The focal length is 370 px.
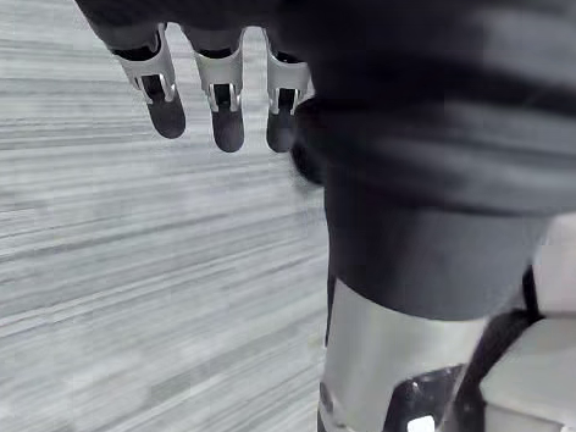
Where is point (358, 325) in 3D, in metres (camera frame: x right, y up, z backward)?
(0.015, -0.023, -0.078)

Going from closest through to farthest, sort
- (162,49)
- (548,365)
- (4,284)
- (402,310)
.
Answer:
(402,310)
(162,49)
(4,284)
(548,365)

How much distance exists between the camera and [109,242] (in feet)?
1.859

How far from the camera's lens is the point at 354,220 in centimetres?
6.7

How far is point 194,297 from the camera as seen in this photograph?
644mm

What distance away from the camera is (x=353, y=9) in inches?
2.00

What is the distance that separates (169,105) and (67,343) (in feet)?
1.668

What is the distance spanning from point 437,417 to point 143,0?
116 millimetres

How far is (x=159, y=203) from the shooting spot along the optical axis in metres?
0.611

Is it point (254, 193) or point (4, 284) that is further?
point (254, 193)

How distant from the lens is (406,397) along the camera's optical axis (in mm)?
81

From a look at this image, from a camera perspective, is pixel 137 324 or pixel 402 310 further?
pixel 137 324

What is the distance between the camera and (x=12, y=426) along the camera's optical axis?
0.496 metres

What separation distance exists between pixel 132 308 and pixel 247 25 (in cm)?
58.5

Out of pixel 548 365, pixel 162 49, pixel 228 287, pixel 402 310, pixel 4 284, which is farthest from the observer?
pixel 548 365

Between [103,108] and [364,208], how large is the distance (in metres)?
0.603

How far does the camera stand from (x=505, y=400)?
92.6 centimetres

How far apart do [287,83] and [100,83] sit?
1.785 feet

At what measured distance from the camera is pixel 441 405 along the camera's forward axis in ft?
0.285

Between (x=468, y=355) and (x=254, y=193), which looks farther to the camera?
(x=254, y=193)

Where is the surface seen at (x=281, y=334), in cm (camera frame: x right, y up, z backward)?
(-1.4, -23.9, -75.1)

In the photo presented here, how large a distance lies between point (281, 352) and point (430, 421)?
699 mm

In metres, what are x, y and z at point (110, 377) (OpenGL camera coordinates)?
(-0.264, -0.239, -0.565)
